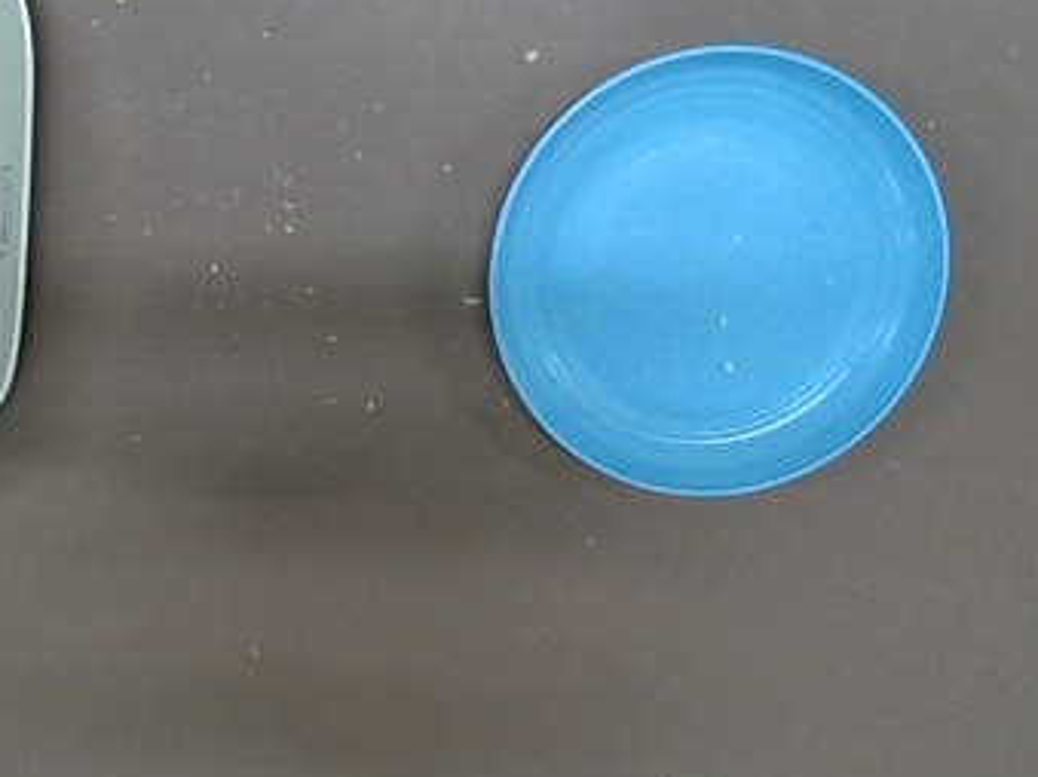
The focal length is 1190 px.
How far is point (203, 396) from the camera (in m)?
0.558
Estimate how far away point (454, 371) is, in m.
0.553
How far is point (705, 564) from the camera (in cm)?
57.5
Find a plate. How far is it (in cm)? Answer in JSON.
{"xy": [724, 237], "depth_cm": 52.8}
